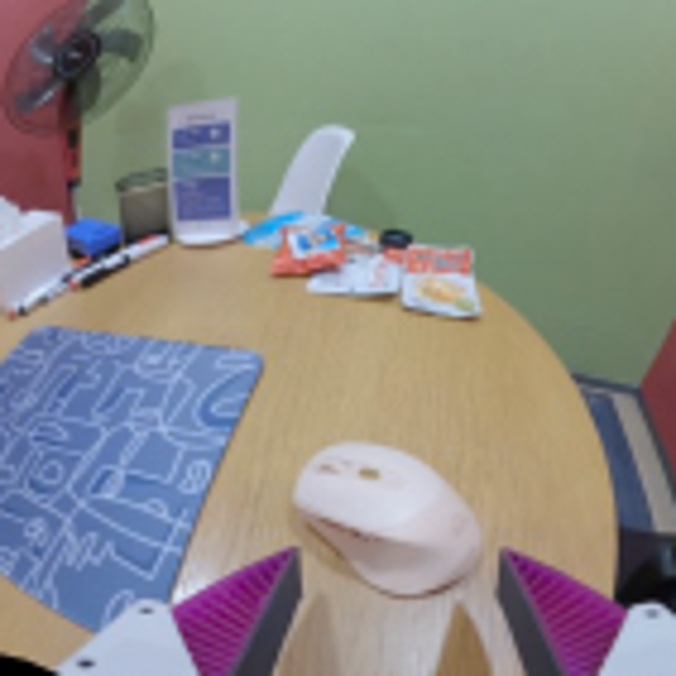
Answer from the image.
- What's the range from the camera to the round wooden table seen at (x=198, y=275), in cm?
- 47.9 cm.
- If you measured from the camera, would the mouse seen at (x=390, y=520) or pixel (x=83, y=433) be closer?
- The mouse seen at (x=390, y=520).
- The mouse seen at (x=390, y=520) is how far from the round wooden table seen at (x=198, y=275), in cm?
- 38.4 cm.
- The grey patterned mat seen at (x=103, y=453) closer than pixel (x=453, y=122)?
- Yep.
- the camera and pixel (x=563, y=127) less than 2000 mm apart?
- Yep.
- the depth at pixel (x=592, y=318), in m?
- 1.315 m.
